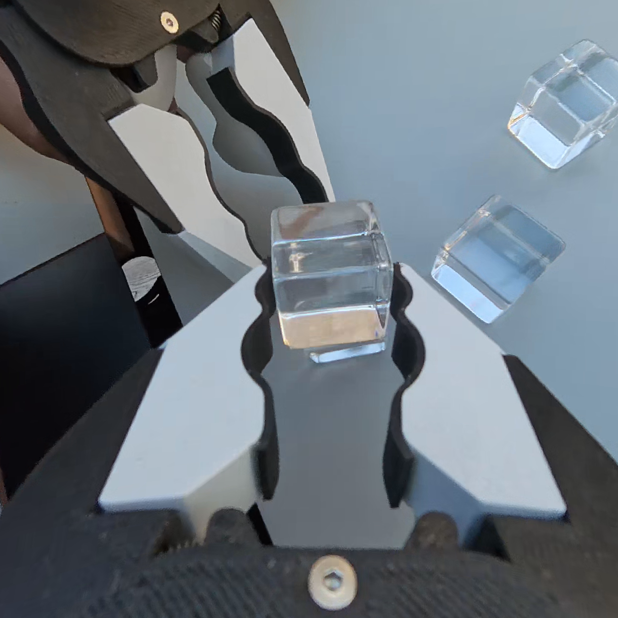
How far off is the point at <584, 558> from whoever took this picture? ~5.4 cm
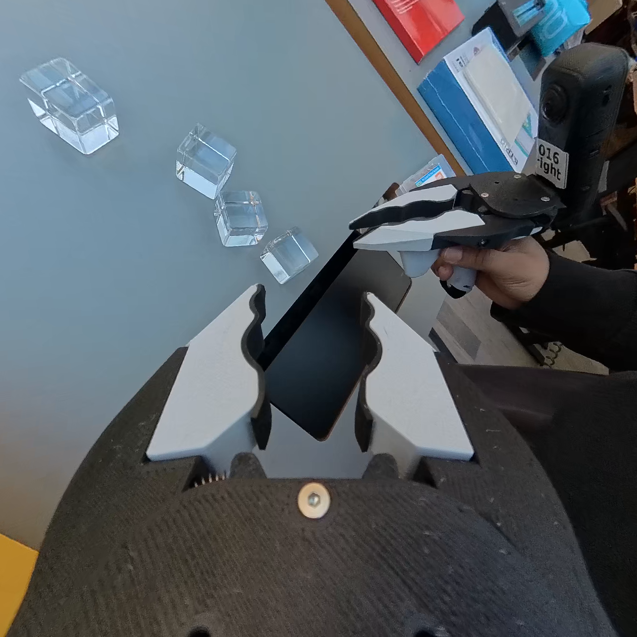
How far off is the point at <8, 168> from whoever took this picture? ~19.8 cm
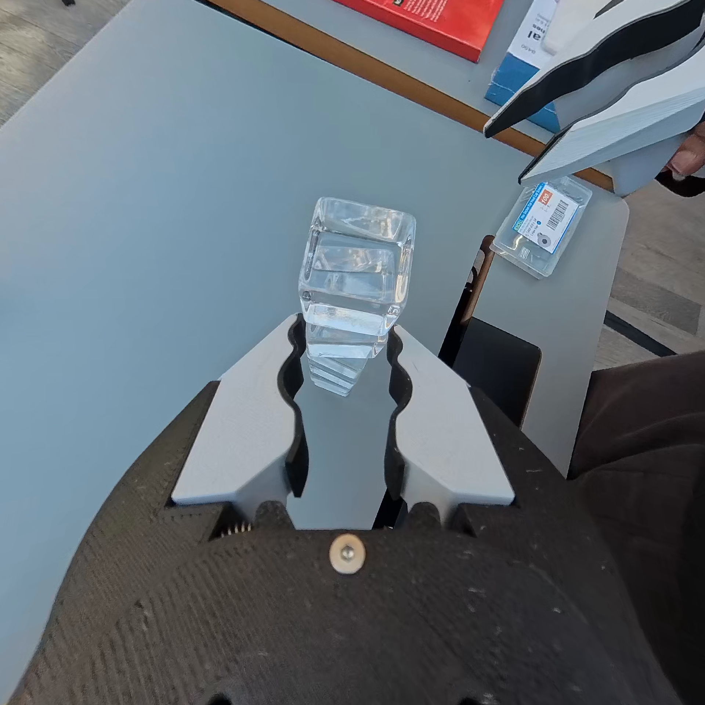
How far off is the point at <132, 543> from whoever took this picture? ~5.5 cm
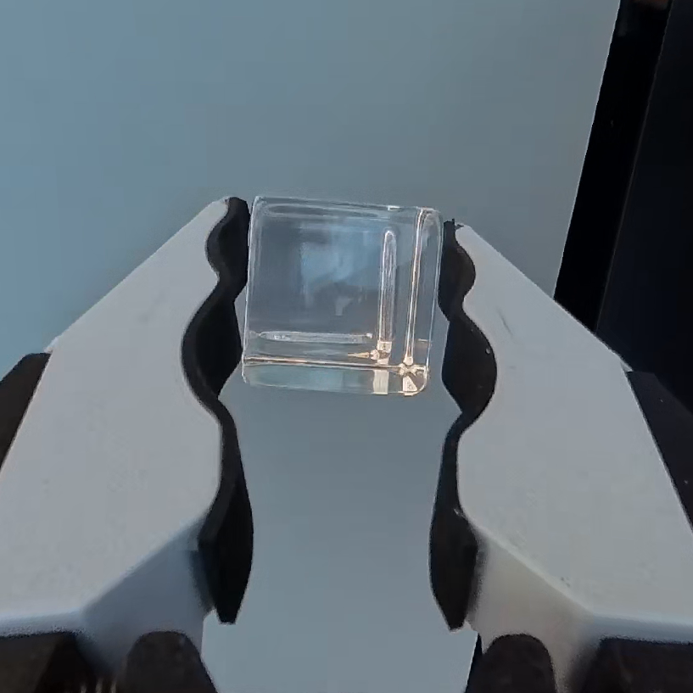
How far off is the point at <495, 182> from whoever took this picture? ~25.5 cm
